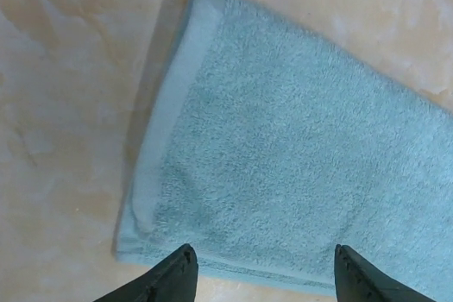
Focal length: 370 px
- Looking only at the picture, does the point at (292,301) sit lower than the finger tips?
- Yes.
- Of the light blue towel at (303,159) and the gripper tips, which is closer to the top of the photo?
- The light blue towel at (303,159) is closer to the top edge than the gripper tips.
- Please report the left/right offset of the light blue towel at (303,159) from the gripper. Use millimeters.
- It's 25 mm right.
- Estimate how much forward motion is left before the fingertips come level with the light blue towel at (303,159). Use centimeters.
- Around 9.9 cm to go.
